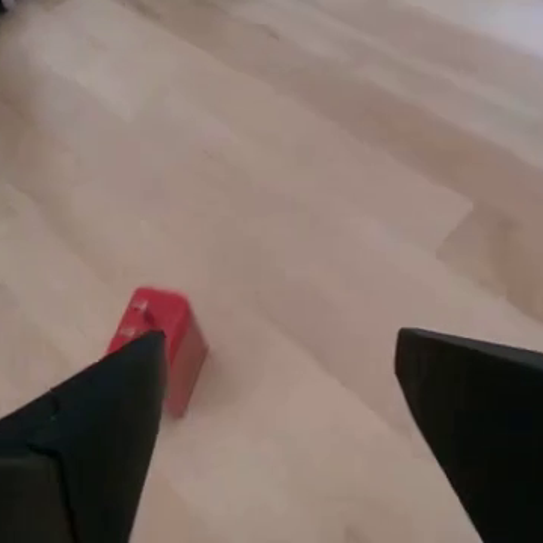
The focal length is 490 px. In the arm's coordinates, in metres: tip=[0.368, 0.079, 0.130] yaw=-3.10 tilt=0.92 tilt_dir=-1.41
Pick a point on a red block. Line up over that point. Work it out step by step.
Red block: pixel (157, 311)
Going straight down, the gripper lands at: (310, 469)
Offset right in the image ~ -0.064 m
Offset up in the image ~ 0.060 m
Image right, in the arm's axes = (cos(yaw), sin(yaw)) = (cos(-3.10), sin(-3.10)) = (-0.999, -0.042)
Image up, in the arm's axes = (-sin(yaw), cos(yaw)) = (0.042, -0.999)
Move = offset right * image right + offset up * image up = -0.064 * (-0.999, -0.042) + 0.060 * (0.042, -0.999) = (0.066, -0.057) m
Target = tip + move = (0.368, 0.079) + (0.066, -0.057) = (0.434, 0.022) m
Distance to move = sqrt(0.066**2 + (-0.057)**2) = 0.087 m
Lined up before moving (within 0.02 m)? 0.087 >= 0.02, so no
